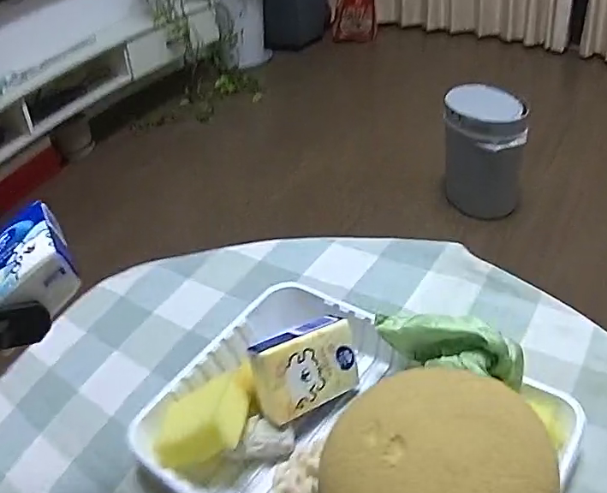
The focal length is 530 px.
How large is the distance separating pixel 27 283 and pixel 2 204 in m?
1.925

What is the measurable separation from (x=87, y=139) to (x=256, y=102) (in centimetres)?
72.9

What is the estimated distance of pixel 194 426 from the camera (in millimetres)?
325

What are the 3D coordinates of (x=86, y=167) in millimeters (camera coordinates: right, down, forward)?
(-884, -334, 1975)

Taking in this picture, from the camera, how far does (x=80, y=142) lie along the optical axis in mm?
2035

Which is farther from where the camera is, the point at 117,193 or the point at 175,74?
the point at 175,74

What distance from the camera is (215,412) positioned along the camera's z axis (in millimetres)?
321

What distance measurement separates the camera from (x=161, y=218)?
156.4cm

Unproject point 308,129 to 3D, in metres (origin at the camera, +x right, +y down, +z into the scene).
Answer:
(0.006, -0.420, 1.872)

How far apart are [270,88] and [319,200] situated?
1.002 metres

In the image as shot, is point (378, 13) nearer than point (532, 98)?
No

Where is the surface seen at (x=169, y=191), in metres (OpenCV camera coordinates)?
(-0.442, -0.186, 1.685)

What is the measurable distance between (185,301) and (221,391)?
179 millimetres

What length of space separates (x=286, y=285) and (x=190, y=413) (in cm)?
14.5

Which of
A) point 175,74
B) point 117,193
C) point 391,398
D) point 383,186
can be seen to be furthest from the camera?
point 175,74

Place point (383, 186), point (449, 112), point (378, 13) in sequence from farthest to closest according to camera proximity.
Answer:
point (378, 13), point (383, 186), point (449, 112)

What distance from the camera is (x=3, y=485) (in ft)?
1.190

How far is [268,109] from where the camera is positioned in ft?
6.793

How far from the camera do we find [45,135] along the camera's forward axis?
74.94 inches

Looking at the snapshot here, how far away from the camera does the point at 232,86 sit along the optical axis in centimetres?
229.9

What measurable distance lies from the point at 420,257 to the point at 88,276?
46.18 inches

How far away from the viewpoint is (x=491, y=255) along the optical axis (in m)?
1.183
